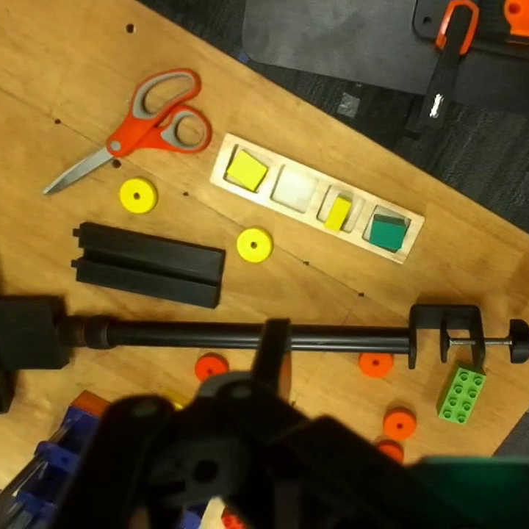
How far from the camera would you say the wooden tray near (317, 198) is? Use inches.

21.3 in

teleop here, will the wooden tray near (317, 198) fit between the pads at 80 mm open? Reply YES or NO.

YES

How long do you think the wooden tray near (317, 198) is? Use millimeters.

215 mm

